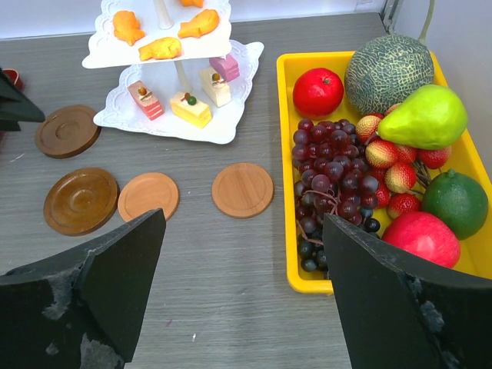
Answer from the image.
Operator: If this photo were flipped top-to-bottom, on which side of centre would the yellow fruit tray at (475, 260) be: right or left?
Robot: right
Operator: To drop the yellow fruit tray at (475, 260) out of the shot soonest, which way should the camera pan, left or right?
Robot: left
